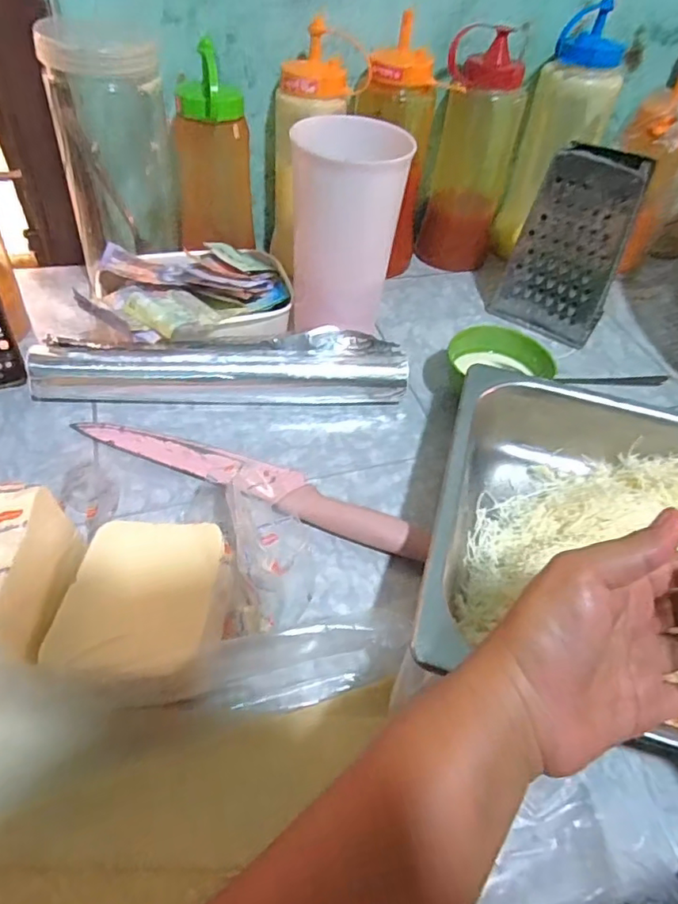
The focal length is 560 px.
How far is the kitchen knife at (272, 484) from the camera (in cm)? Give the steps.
Edges: (79, 423), (424, 559)
Actual size parallel to the image plane: about 27.6 cm
Apparent size = sqrt((424 - 79)^2 + (559 - 423)^2) = 371 px
Distance from the camera = focal length * actual size / apparent size = 560 * 27.6 / 371 = 41.7 cm
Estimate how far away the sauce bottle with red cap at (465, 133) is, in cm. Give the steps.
Edges: (497, 24), (455, 272)
Actual size parallel to the image plane: about 27.5 cm
Apparent size = sqrt((497 - 455)^2 + (272 - 24)^2) = 252 px
Distance from the camera = focal length * actual size / apparent size = 560 * 27.5 / 252 = 61.1 cm
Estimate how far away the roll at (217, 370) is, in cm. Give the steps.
Edges: (26, 365), (407, 365)
Actual size parallel to the image plane: about 31.6 cm
Apparent size = 407 - 26 = 381 px
Distance from the camera = focal length * actual size / apparent size = 560 * 31.6 / 381 = 46.4 cm
